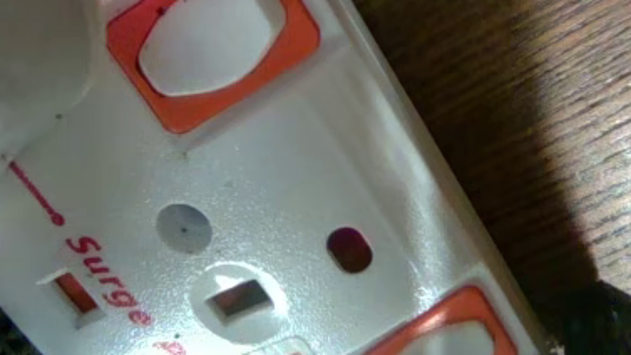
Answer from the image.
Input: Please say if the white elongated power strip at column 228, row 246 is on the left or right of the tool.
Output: left
